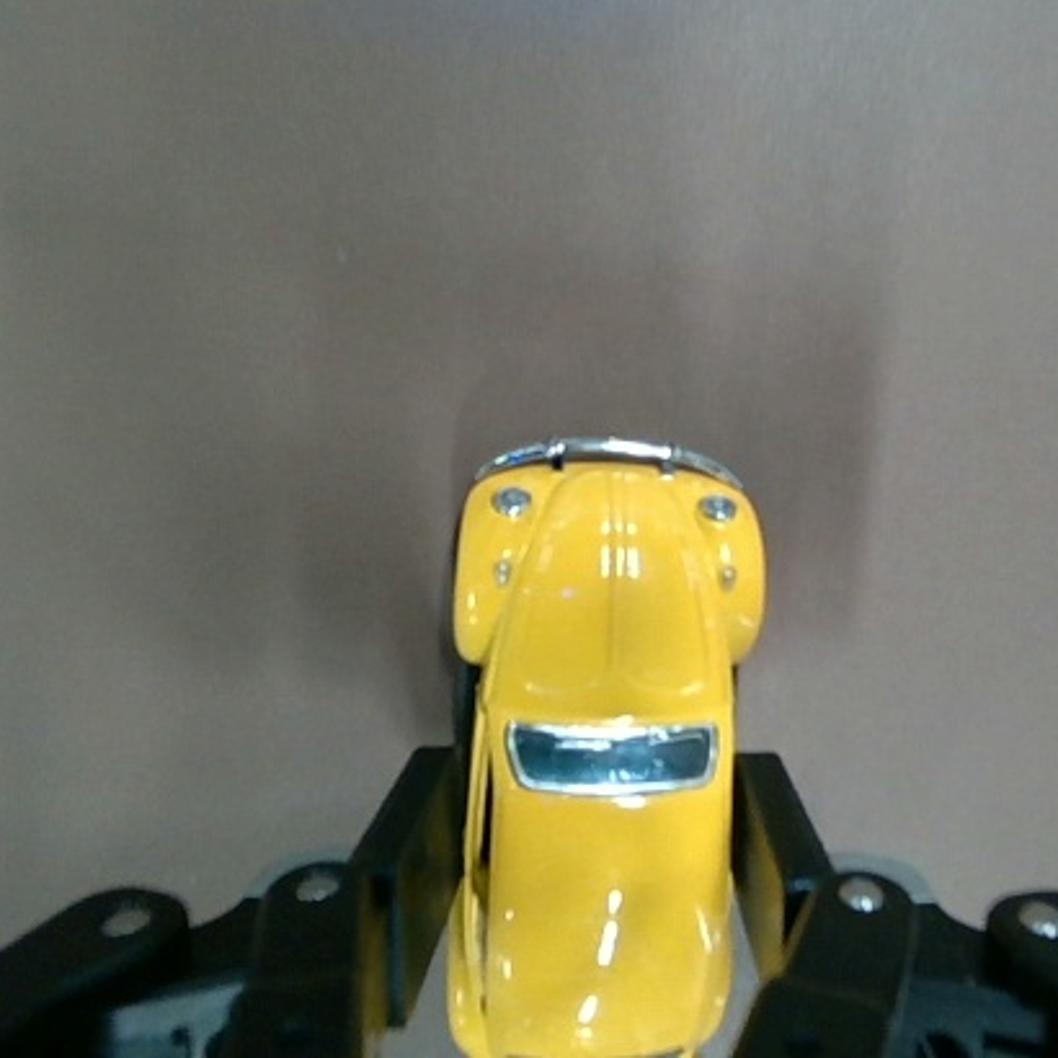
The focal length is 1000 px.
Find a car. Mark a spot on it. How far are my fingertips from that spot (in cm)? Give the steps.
Where the fingertips would meet: pixel (606, 806), depth ≈ 16.4 cm
Car: pixel (605, 749), depth ≈ 13.7 cm
Ahead = object depth − fingertip depth = 13.7 − 16.4 = -2.7 cm
Right of the fingertips ≈ 0.2 cm
Down from the fingertips ≈ -1.8 cm
Straight-line distance = √(ahead² + right² + down²) = √((-2.7)² + 0.2² + (-1.8)²) = 3.3 cm
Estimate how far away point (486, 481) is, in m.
0.146
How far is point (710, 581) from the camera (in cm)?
14.4
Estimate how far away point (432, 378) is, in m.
0.150
